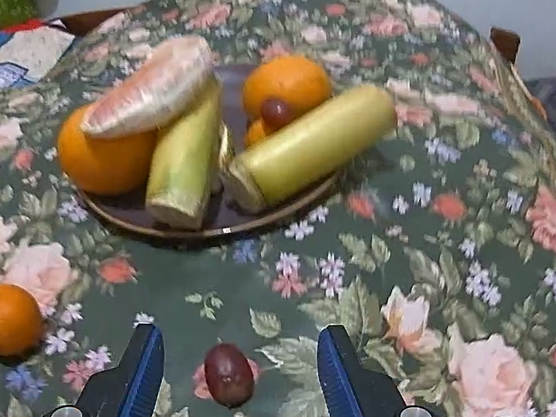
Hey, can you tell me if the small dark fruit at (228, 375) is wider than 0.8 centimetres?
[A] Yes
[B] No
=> [A] Yes
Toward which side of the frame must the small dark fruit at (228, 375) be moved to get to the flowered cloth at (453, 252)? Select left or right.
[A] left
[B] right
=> [B] right
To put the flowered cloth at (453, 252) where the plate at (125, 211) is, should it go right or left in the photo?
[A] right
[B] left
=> [B] left
